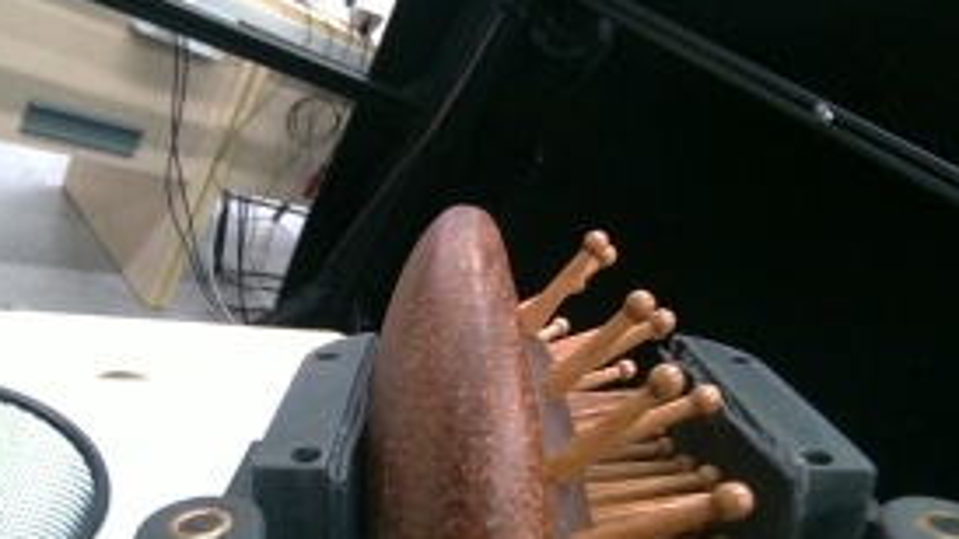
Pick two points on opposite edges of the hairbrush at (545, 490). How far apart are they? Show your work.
True size ≈ 4.3 cm
Edge pixels: (369, 490), (747, 490)
Size in pixels = 747 - 369 = 378 px
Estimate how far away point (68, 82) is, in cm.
134.0
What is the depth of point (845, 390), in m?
1.133
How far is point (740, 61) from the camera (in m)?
1.155
